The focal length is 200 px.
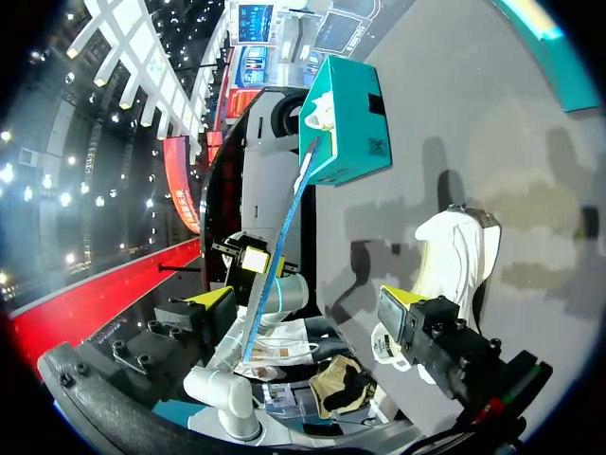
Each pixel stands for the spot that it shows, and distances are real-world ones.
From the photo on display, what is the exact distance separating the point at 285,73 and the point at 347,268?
6119 millimetres

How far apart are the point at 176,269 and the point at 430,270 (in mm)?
6401

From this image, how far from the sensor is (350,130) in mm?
395

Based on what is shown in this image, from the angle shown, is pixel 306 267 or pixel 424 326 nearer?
pixel 424 326

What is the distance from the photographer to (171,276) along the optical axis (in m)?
4.90

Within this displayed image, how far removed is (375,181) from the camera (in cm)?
49.9

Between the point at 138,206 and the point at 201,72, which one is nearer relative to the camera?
the point at 138,206

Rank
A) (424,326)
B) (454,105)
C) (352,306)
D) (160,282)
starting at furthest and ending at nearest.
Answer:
(160,282) > (352,306) > (454,105) > (424,326)

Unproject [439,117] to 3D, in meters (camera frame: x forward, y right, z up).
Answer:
(0.264, 0.233, 0.178)

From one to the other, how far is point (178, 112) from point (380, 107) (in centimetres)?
716.6

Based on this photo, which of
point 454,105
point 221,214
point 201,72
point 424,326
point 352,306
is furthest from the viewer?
point 201,72

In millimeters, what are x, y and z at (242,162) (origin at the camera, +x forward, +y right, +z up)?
(2528, -863, 749)

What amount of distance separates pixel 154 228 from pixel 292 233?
4.69m

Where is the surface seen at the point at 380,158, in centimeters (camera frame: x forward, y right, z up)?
(41.5, 16.2, 13.3)

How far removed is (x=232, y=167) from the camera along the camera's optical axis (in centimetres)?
250.0

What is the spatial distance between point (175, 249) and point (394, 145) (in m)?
6.54

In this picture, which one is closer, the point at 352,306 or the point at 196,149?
the point at 352,306

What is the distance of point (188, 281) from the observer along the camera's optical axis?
5234 millimetres

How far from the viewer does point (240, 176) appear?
8.345 ft

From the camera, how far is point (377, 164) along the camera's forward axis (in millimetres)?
436

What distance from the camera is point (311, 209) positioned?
272.8 centimetres

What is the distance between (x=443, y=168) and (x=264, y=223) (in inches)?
95.50

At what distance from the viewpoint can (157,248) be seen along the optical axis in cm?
470.2
